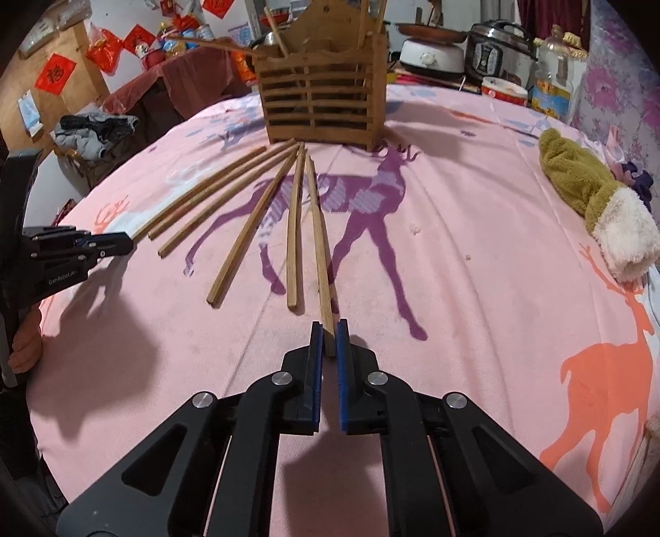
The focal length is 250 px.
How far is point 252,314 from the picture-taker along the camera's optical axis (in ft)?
0.460

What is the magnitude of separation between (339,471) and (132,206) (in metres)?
0.349

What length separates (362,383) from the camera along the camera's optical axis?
7.3cm

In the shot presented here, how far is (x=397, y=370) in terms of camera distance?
0.112 m

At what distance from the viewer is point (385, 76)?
231mm

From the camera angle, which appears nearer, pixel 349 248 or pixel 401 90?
pixel 349 248

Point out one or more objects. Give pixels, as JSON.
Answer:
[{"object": "white cuff", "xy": [625, 233]}]

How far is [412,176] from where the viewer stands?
0.212 meters

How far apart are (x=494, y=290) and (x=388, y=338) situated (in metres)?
0.074

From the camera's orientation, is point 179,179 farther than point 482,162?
Yes

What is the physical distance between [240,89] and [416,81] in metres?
1.745

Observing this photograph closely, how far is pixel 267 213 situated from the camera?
198mm

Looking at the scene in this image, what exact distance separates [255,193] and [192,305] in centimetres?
12.0

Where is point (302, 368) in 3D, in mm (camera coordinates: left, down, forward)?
(10, 36, 82)

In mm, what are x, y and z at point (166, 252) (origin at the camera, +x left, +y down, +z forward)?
(140, -10, 183)

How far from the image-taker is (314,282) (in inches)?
5.94

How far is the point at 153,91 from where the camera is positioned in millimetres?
1086

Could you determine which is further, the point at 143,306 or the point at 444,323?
the point at 143,306
